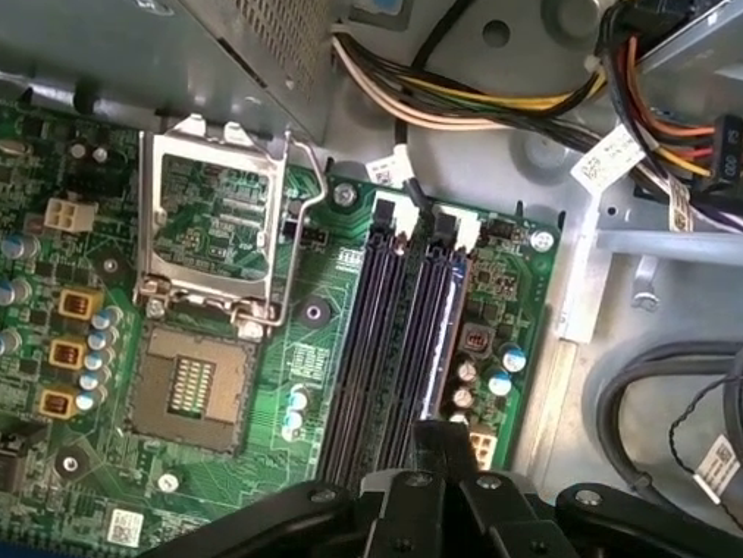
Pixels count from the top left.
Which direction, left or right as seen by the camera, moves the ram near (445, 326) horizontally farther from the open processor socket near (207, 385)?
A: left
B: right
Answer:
B: right
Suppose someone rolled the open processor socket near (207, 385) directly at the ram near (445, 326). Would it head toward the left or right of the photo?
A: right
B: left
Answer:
A: right
